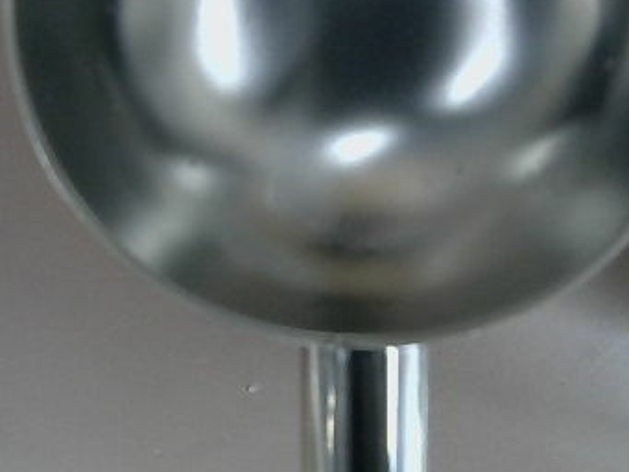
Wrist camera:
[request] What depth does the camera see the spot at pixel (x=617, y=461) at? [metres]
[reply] 0.550
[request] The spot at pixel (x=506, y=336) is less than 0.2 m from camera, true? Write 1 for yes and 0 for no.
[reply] 0
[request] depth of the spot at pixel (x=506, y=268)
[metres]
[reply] 0.122
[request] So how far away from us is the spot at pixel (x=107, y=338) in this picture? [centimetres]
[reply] 41.7
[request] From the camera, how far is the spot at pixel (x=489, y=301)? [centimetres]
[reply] 12.4
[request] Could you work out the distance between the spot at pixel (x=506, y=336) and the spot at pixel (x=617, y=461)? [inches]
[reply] 6.0
